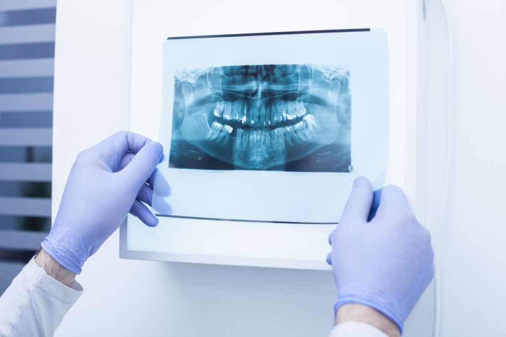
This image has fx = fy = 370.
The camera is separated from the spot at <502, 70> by four hundred ninety-nine millimetres.
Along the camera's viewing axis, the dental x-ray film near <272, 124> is four hundred sixty-five millimetres out.
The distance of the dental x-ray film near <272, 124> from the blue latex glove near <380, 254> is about one hundred ninety-eight millimetres.
